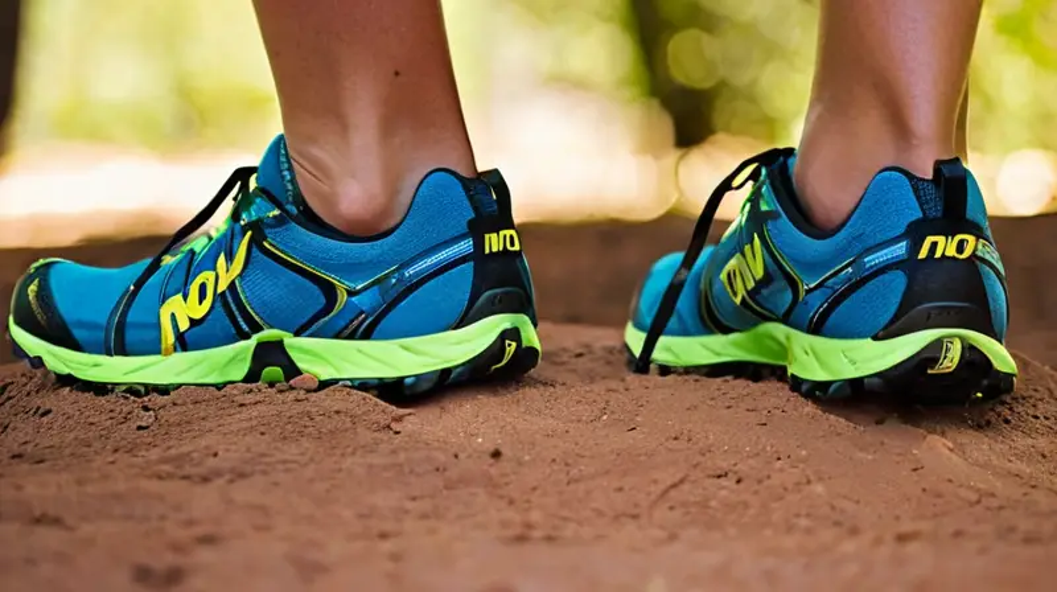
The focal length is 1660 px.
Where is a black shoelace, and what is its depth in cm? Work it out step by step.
Location: (699, 246)
Edge pixels: (636, 370), (773, 148)
Span in pixels = √((773 − 636)² + (370 − 148)²) = 261 px
True span ≈ 15.5 cm
Distance from the camera = focal length × true span / span in pixels = 1660 × 15.5 / 261 = 98.6 cm
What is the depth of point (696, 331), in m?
1.012
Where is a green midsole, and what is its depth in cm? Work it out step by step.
Location: (809, 349)
Edge pixels: (629, 346), (1012, 357)
Span in pixels = √((1012 − 629)² + (357 − 346)²) = 383 px
True span ≈ 20.6 cm
Distance from the camera = focal length × true span / span in pixels = 1660 × 20.6 / 383 = 89.3 cm
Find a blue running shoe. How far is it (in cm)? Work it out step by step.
Location: (837, 291)
Edge pixels: (636, 296), (1003, 288)
Span in pixels = √((1003 − 636)² + (296 − 288)²) = 367 px
True span ≈ 19.1 cm
Distance from the camera = focal length × true span / span in pixels = 1660 × 19.1 / 367 = 86.4 cm
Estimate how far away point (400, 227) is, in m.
0.893
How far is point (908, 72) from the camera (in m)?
0.882
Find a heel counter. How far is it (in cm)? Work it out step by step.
Location: (951, 262)
Edge pixels: (951, 159), (951, 327)
Span in pixels = 327 − 159 = 168 px
True span ≈ 8.5 cm
Distance from the camera = focal length × true span / span in pixels = 1660 × 8.5 / 168 = 84.0 cm
